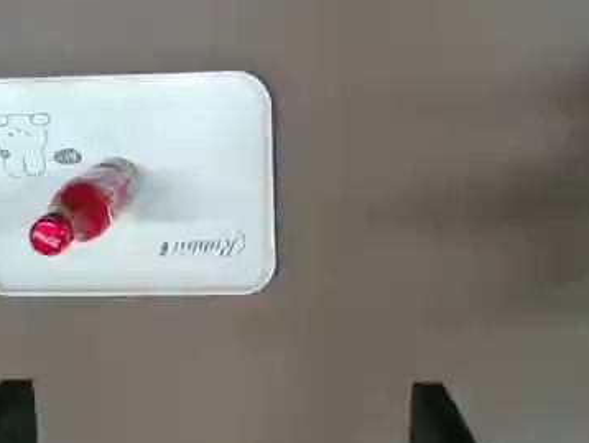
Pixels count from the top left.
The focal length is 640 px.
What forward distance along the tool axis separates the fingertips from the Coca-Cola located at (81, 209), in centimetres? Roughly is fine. 34 centimetres
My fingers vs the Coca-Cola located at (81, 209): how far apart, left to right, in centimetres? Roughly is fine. left 14 centimetres
